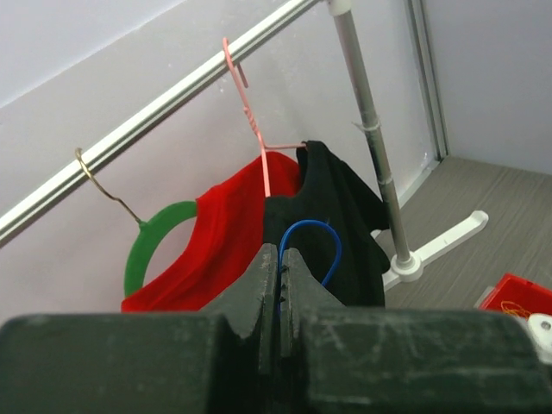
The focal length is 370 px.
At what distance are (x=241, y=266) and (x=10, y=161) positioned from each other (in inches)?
11.28

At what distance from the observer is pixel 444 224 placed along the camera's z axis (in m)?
0.772

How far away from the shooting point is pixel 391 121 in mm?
796

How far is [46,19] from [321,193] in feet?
1.210

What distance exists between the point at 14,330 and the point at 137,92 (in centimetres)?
50.1

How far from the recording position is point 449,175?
34.14 inches

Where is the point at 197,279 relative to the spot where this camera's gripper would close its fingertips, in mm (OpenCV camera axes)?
(-76, 51, 212)

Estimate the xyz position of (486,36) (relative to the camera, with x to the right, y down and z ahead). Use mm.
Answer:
(395, -319, 684)

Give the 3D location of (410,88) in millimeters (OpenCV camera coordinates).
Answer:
(296, -260, 810)

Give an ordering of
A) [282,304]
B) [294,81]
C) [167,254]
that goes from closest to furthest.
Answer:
[282,304] → [167,254] → [294,81]

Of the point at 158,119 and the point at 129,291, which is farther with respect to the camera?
the point at 129,291

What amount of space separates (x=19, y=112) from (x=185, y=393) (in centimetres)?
48.9

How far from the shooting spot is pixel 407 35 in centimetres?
75.7

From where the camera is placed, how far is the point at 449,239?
2.377ft

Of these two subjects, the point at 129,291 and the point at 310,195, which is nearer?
the point at 129,291

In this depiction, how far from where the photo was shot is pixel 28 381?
0.102 ft

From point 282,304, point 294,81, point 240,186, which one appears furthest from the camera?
point 294,81

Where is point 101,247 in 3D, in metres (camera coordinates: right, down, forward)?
(-0.235, 0.054, 0.505)

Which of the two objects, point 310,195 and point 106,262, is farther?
point 106,262

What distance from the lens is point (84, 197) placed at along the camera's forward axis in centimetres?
47.7

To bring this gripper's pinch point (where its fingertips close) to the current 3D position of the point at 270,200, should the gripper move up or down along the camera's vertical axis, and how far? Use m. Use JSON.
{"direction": "up", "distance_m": 0.024}

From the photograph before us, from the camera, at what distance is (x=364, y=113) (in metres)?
0.476

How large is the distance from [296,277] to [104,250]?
0.470 m

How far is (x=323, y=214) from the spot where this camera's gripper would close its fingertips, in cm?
32.0

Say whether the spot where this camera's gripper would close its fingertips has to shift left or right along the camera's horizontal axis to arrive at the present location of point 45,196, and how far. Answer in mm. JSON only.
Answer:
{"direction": "left", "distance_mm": 163}

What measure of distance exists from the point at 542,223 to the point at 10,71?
2.779ft

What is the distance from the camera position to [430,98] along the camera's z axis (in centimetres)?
84.4
